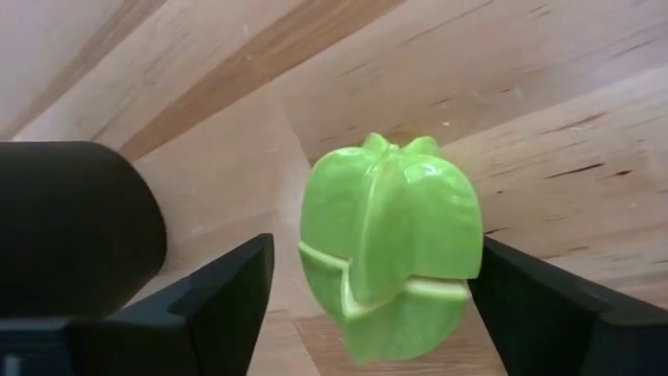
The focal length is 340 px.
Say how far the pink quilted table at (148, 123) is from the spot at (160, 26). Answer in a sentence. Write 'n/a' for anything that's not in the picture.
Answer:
n/a
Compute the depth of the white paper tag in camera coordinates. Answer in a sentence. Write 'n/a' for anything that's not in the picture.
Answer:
n/a
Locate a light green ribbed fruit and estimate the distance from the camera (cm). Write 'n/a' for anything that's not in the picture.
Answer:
(391, 245), 8.2 cm
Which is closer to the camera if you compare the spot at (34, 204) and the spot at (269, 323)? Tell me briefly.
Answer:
The spot at (34, 204), it seems.
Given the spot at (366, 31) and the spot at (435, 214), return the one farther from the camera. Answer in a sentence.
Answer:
That would be the spot at (366, 31).
